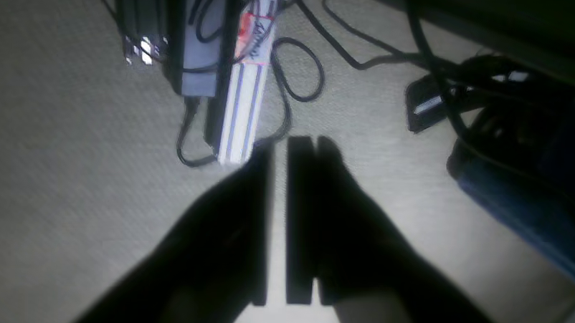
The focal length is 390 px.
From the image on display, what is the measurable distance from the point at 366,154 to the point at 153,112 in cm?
49.2

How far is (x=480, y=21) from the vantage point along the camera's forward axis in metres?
0.233

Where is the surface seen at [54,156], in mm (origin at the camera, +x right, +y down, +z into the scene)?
(-391, -8, 660)

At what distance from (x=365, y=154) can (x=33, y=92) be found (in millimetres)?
666

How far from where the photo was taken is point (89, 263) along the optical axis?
0.794 m

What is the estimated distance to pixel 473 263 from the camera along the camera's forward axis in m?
1.431

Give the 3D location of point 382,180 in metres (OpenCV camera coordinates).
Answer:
(0.247, 0.051, 1.004)

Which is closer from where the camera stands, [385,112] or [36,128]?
[36,128]

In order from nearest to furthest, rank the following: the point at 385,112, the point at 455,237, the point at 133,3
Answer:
1. the point at 133,3
2. the point at 385,112
3. the point at 455,237

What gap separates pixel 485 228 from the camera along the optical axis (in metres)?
1.325

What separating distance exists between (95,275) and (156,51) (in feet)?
1.646

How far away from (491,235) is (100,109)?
4.294 ft

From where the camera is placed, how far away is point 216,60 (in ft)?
2.012

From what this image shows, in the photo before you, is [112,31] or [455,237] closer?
[112,31]

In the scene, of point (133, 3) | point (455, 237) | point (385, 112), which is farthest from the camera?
point (455, 237)

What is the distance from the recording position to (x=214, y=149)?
72.3 cm

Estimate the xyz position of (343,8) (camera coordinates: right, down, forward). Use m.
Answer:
(0.102, -0.278, 0.722)

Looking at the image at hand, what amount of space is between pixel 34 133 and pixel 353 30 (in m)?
0.580

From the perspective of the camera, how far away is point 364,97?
843 mm

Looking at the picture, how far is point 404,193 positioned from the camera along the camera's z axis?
106.1cm

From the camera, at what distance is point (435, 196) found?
3.680 feet

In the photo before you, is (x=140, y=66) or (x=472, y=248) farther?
(x=472, y=248)

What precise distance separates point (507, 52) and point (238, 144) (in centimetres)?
52.2
